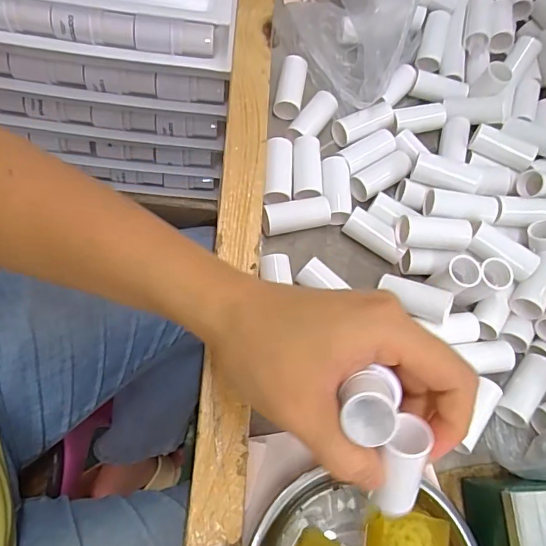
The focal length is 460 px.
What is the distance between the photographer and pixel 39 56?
35.9 centimetres

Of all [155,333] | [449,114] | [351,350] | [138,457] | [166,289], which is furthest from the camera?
[138,457]

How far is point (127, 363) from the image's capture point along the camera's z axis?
0.45 metres

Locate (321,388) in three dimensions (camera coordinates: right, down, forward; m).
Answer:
(0.019, 0.045, 0.180)

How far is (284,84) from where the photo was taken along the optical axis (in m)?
0.36

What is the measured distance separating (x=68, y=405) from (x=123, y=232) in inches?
9.56

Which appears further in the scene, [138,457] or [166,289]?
[138,457]

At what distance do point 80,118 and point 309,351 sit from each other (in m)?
0.35

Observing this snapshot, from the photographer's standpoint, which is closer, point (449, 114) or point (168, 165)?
point (449, 114)

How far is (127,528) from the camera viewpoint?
1.198 ft

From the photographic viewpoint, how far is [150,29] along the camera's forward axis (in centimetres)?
33.2

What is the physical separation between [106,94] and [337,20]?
0.20 metres

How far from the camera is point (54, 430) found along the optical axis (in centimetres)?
40.1

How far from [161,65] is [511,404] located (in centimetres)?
34.9

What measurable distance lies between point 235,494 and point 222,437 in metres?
0.03

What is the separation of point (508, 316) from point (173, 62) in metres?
0.30

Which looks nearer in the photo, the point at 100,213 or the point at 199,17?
the point at 100,213

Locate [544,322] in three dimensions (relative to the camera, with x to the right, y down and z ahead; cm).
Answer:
(18.0, 3.3, 30.4)

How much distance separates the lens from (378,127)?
351mm

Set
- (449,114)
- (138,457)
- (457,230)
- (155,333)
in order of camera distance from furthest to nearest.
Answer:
1. (138,457)
2. (155,333)
3. (449,114)
4. (457,230)

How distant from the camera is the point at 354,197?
0.34 m

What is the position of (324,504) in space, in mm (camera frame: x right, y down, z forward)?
(30, 135, 268)

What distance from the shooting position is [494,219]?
322 millimetres
